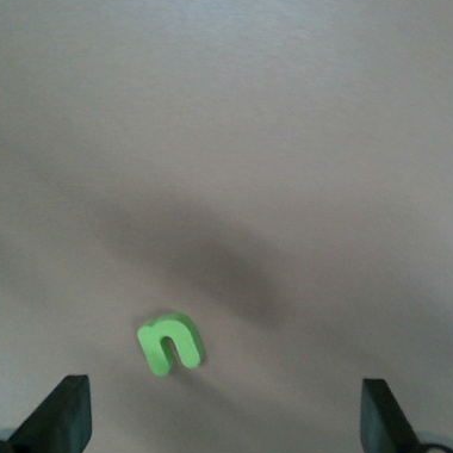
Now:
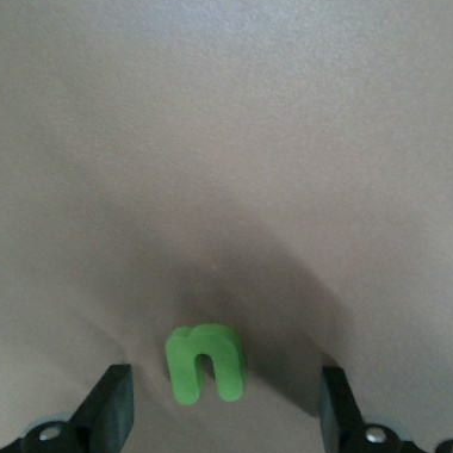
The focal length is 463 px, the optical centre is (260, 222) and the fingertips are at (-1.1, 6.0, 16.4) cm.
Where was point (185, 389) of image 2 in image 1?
[158, 364]
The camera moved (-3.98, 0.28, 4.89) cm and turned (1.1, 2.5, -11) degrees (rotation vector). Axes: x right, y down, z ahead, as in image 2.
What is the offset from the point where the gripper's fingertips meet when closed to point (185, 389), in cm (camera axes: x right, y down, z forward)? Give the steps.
In image 1: (158, 364)
Lens distortion: small
With the camera's turn undone = (158, 364) rotated by (-1.1, -2.5, 11) degrees = (109, 351)
Shift in x = 109 - 185 = -76 px
Pixels from centre = 109 - 260 = -151 px
Depth = (focal length * move right - pixels from centre * move ahead) / shift = (463 * (-3.98) - (-151) * 4.89) / (-76) = (-1842.74 - (-738.39)) / (-76) = -1104.35 / (-76) = 14.5 cm
Right of the camera = (x - centre x) * depth / focal length = (185 - 260) * 14.5 / 463 = -2.3 cm
Down from the camera = (y - centre y) * depth / focal length = (389 - 222) * 14.5 / 463 = 5.2 cm
From the fingertips = (right, down, depth) - fingertips = (-2.3, 5.2, 14.5) - (-1.1, 6.0, 16.4) = (-1.2, -0.8, -1.9) cm
Between the fingers? yes
